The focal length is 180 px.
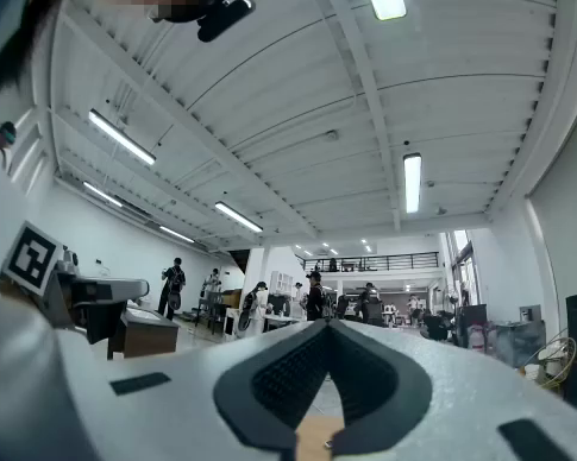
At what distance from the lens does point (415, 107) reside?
1.252 meters

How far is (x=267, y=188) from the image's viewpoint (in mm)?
3003

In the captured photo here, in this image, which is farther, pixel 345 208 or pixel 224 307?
pixel 224 307

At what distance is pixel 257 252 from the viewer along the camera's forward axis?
5702 millimetres

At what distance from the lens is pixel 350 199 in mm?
2915

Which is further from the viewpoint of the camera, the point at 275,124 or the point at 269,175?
the point at 269,175

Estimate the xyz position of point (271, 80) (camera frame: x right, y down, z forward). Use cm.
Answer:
(-21.3, -138.7, 141.0)

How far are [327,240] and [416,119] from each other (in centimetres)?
316.3

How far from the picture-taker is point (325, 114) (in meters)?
1.630

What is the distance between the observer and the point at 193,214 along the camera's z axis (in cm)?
461.9

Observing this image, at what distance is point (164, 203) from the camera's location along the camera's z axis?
4.311 meters

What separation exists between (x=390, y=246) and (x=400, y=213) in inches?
114.40

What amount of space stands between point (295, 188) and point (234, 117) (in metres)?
1.425

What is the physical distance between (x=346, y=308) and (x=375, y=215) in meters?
2.363

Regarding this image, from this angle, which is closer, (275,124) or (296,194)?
(275,124)

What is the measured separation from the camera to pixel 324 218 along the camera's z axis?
12.127 feet

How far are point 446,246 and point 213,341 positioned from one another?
7.225m

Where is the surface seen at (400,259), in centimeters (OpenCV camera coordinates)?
(370.4, 99.1, 519.6)

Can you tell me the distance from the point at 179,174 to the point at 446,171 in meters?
4.317

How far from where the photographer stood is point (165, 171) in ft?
10.001

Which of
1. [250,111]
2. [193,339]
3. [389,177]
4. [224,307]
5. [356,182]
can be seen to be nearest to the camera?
[250,111]

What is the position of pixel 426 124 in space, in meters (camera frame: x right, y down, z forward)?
(1.379, -1.145, 1.357)

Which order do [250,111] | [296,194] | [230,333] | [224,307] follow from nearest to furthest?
[250,111], [296,194], [230,333], [224,307]
